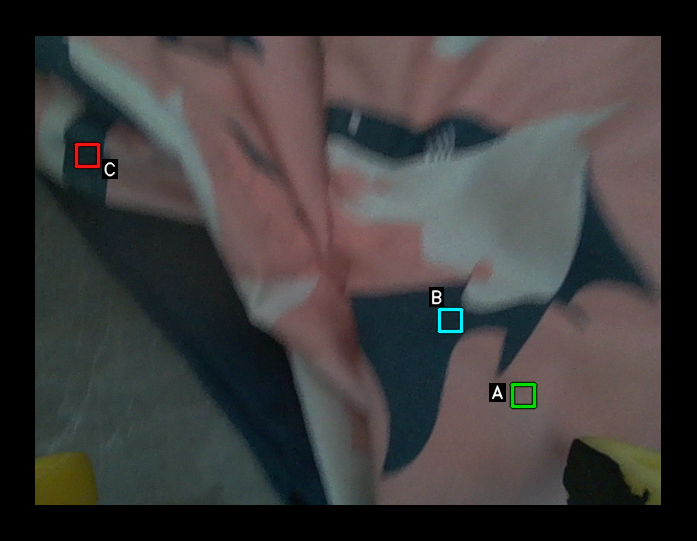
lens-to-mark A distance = 4.0 inches
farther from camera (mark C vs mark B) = mark C
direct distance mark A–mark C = 5.4 inches
